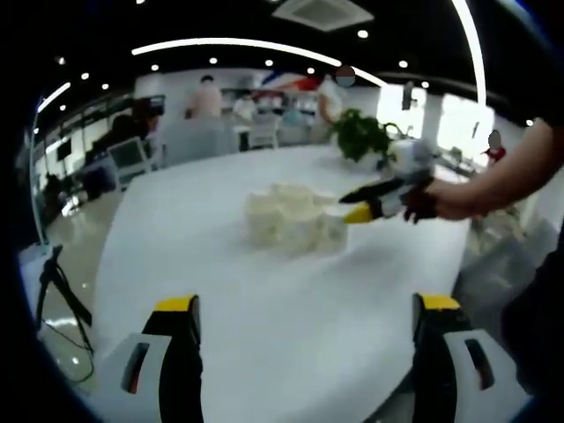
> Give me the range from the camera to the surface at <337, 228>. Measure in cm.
roughly 33.2 centimetres
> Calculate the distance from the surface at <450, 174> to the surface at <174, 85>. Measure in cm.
roughly 548.3 centimetres
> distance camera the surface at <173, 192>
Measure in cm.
roughly 56.6 centimetres
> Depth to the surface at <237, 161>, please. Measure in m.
roughly 0.925 metres
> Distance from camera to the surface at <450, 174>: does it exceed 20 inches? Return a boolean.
true
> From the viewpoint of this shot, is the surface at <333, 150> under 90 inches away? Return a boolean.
true
